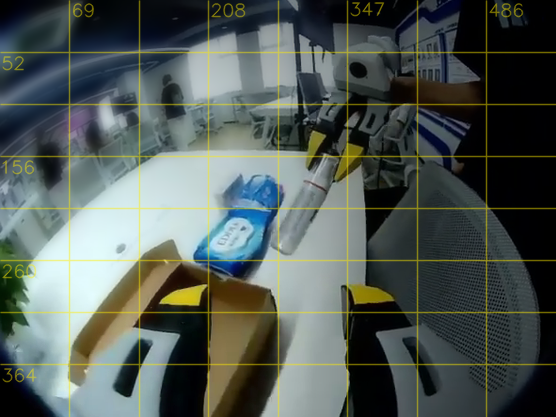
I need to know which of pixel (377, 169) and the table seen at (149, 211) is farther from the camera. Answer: pixel (377, 169)
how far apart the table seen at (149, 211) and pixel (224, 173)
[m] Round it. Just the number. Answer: 0.3
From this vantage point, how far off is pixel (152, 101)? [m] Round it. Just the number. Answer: 5.0
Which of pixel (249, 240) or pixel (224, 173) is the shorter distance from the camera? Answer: pixel (249, 240)
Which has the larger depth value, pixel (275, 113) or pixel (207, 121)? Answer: pixel (207, 121)
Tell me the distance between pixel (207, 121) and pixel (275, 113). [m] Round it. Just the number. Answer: 3.0
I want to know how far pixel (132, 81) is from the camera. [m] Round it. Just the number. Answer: 4.1
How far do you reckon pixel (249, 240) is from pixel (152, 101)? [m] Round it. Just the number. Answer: 7.2
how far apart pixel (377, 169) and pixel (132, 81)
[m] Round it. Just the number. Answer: 7.1
